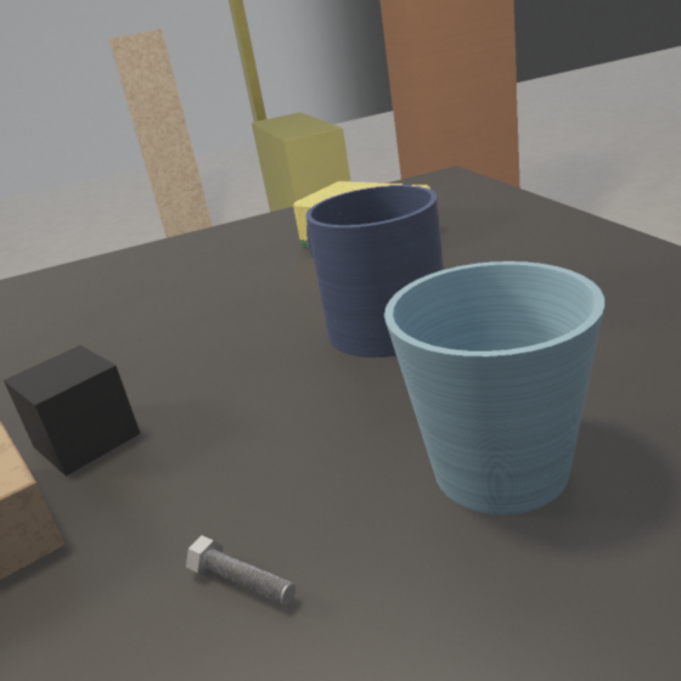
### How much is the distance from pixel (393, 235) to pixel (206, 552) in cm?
18 cm

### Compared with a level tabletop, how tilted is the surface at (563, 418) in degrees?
81°

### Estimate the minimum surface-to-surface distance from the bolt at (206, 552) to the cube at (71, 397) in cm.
11 cm

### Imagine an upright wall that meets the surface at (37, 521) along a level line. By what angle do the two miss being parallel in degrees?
0°

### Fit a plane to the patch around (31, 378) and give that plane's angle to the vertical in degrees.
90°

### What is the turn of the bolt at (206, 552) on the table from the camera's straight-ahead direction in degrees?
52°

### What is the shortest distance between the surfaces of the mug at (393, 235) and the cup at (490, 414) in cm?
7 cm

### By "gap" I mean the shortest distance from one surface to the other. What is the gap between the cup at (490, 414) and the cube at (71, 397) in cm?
15 cm

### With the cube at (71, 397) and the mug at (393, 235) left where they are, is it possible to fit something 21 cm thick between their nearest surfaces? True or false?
false

